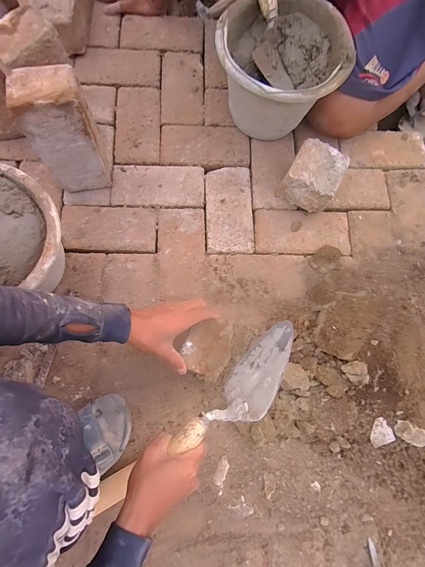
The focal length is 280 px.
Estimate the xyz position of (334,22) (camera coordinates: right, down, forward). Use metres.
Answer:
(0.231, -0.496, 0.585)

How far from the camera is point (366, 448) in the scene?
1.670ft

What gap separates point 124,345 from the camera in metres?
0.553

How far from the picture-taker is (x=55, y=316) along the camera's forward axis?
33.1 cm

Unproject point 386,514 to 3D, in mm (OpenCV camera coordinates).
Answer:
(315, 421, 502)

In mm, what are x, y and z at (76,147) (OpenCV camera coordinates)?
(-248, -246, 516)

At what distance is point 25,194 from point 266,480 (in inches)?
25.84

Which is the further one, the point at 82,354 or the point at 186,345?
the point at 82,354

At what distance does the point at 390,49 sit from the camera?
1.895 ft

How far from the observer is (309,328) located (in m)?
0.562

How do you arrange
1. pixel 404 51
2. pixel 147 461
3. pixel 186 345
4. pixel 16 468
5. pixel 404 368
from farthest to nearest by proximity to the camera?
pixel 404 51
pixel 404 368
pixel 186 345
pixel 147 461
pixel 16 468

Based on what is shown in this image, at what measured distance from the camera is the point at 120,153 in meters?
0.664

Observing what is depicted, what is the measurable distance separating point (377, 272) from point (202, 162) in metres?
0.460

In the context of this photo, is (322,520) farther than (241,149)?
No

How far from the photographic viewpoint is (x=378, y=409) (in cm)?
50.6

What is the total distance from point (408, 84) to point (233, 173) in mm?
389

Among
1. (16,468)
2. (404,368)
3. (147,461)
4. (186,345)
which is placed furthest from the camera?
(404,368)

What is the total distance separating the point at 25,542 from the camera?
144 mm

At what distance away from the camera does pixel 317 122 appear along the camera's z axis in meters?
0.663

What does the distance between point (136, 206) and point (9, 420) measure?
54.7 centimetres

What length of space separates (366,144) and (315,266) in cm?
34.8

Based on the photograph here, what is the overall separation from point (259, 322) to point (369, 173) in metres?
0.446

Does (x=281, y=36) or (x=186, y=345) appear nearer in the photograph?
(x=186, y=345)
